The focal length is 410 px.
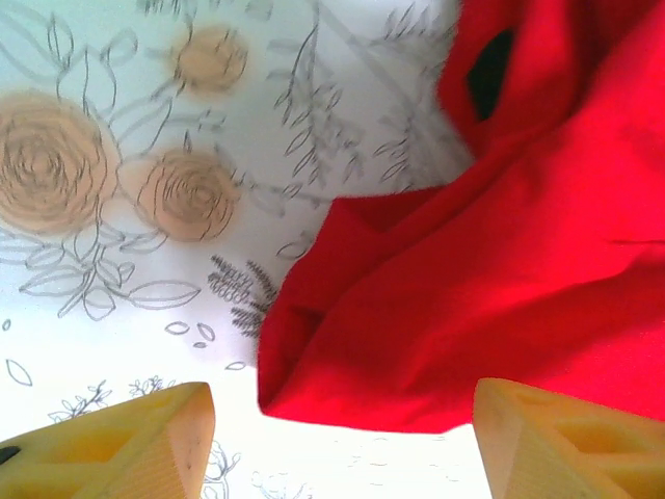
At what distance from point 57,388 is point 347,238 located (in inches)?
3.88

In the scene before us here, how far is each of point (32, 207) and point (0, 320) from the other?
0.035 meters

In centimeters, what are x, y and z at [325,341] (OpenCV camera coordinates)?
(-0.3, 2.5, 11.2)

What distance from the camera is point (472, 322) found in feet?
0.366

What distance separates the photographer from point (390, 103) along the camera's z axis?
12.3 cm

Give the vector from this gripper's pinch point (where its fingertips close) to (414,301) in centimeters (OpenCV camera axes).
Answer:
(1.9, -2.0, 1.5)

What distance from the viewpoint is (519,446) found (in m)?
0.074

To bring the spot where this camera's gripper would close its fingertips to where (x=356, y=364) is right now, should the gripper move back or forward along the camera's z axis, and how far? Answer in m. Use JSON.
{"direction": "forward", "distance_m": 0.018}

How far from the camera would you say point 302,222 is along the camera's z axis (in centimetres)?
12.4

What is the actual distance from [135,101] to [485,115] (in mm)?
99

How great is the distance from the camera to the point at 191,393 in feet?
0.276

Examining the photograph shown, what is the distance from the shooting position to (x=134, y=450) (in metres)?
0.063

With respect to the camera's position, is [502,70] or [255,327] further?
[255,327]

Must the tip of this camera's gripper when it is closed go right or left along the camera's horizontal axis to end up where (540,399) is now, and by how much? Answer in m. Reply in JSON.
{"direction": "right", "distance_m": 0.038}

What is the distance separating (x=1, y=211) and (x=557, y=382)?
0.551 feet

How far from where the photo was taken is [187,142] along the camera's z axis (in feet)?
0.386

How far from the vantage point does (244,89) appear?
0.387 ft

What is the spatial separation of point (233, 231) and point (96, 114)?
0.165 ft

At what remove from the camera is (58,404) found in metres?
0.122

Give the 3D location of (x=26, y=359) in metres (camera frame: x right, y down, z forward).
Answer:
(-0.092, 0.032, 0.119)

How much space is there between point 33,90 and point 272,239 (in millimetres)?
77

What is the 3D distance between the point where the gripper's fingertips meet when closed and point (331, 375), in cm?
1.9

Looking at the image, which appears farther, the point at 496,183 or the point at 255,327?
the point at 255,327

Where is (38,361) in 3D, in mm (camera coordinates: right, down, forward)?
(-89, 33, 120)
